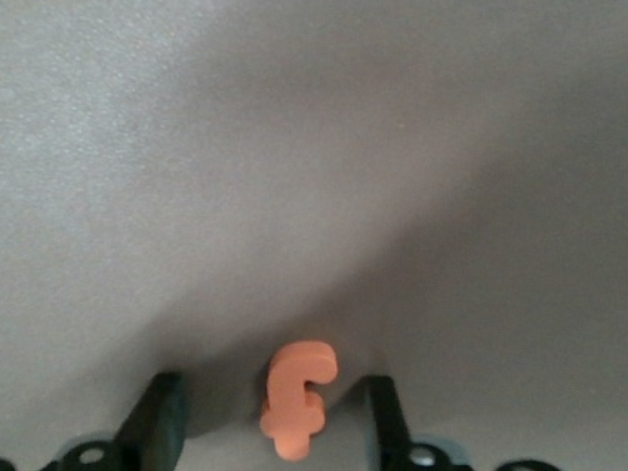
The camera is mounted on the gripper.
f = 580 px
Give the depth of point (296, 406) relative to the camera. ~149 millimeters.
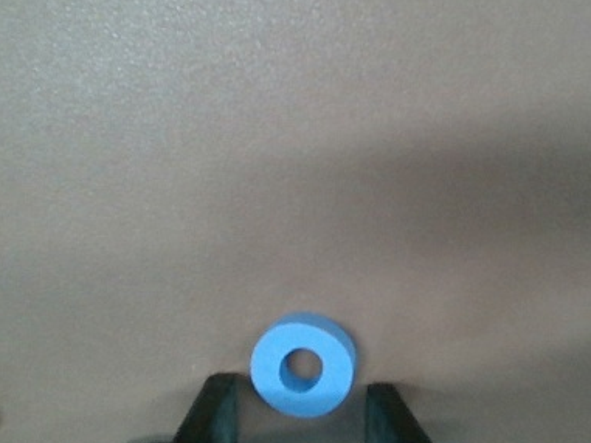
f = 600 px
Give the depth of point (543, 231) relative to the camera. ~138 millimeters.
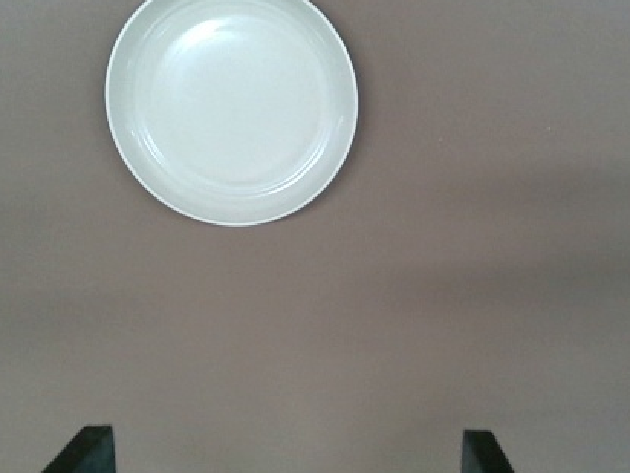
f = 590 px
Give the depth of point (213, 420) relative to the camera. ~591 millimeters.
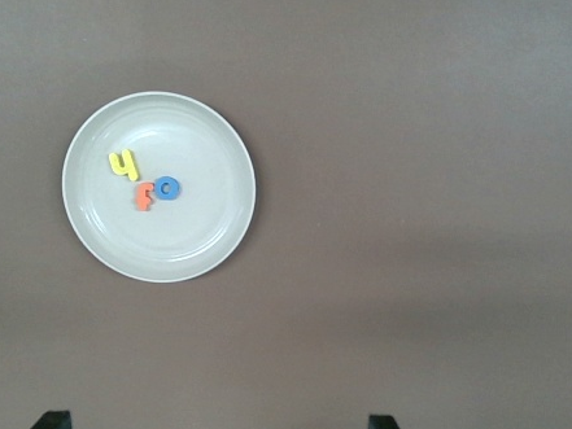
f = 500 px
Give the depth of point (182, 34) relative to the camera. ~513 millimeters.
